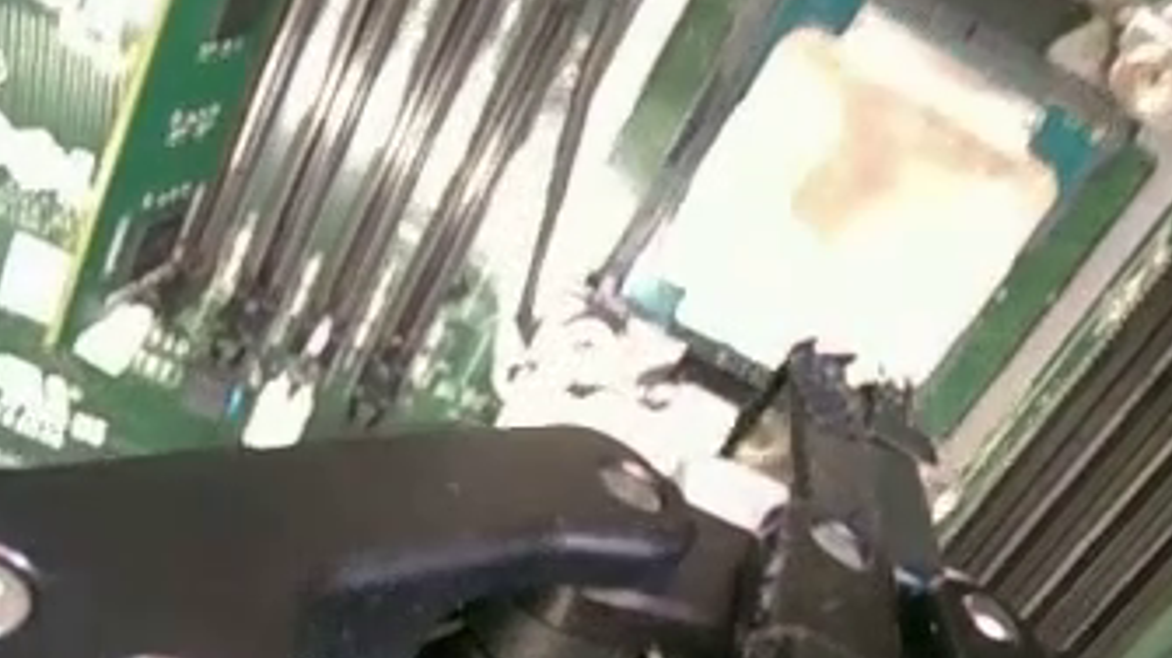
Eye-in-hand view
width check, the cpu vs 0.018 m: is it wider Yes
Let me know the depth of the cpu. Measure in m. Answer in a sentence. From the viewpoint of this photo, the cpu is 0.186 m away.
